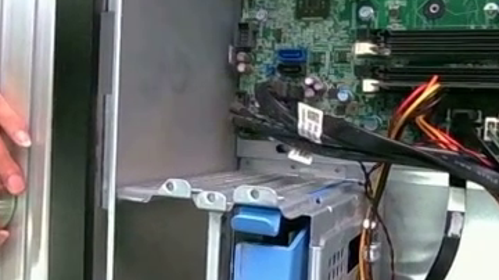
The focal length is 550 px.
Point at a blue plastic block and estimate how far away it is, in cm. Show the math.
Position in the image: (268, 272)
Edge pixels: (234, 271), (305, 275)
Apparent span = sqrt((305 - 234)^2 + (275 - 271)^2) = 71 px
Physical span ≈ 2.7 cm
Distance = focal length * physical span / apparent span = 550 * 2.7 / 71 = 20.9 cm
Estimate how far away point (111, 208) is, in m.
0.214
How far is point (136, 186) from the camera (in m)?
0.234
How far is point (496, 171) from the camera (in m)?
0.250
